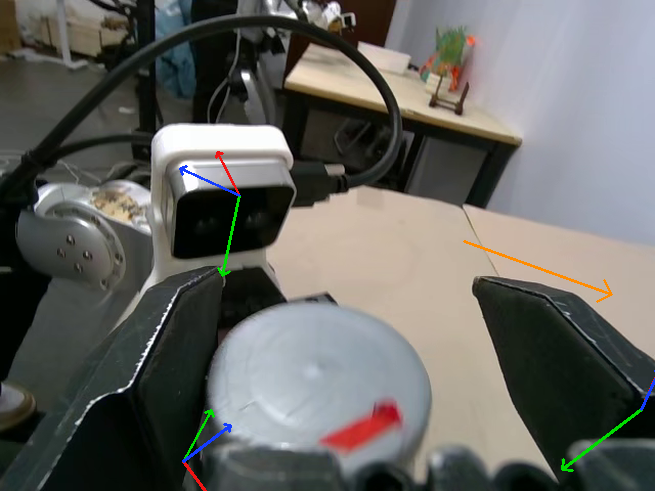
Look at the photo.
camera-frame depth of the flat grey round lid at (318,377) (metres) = 0.082
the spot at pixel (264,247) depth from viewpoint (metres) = 0.168
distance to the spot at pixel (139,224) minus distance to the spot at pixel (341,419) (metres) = 0.160
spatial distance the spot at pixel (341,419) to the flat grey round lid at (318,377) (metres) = 0.010
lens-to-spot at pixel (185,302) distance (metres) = 0.074
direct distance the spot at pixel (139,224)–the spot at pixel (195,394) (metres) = 0.184
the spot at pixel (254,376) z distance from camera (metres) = 0.081
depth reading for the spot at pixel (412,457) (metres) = 0.073
